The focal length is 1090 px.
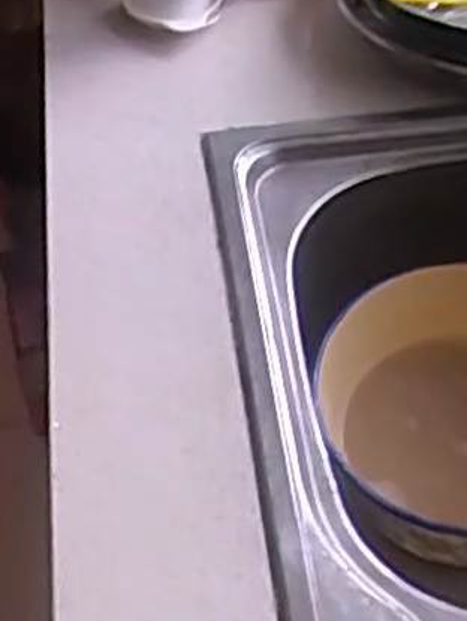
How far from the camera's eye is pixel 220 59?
885mm

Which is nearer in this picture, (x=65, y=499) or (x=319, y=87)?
(x=65, y=499)

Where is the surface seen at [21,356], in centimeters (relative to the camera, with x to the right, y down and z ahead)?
(-26.7, 5.8, 140.3)

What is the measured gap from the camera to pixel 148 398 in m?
0.679

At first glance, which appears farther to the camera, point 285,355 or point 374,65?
point 374,65

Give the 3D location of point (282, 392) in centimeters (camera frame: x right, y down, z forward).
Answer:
(3.0, 5.1, 67.5)

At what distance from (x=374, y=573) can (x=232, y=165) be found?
0.329 m

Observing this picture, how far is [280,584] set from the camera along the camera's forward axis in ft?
1.949

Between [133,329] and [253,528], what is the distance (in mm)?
165

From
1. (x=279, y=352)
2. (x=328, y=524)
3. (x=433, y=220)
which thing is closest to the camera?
(x=328, y=524)

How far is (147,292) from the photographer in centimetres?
73.1

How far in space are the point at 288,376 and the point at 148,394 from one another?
8.7 cm

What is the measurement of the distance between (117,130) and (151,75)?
69 millimetres

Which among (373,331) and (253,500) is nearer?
(253,500)

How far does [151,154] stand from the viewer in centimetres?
81.6

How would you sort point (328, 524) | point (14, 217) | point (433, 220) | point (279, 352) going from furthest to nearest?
point (14, 217) → point (433, 220) → point (279, 352) → point (328, 524)

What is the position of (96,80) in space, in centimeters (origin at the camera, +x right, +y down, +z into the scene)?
(-11.0, -18.6, 88.4)

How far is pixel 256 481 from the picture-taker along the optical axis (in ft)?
2.075

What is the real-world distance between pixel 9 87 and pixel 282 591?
1121mm

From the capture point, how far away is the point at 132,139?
2.734 ft

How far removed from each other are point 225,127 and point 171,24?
125 mm

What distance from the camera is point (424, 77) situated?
824 mm

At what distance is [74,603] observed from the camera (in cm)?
59.6
